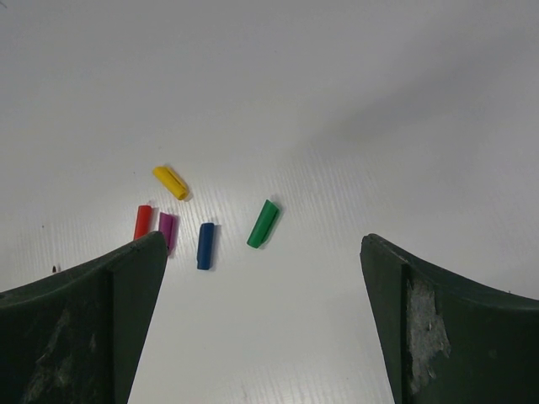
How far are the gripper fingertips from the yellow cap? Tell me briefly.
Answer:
Approximately 20.0 cm.
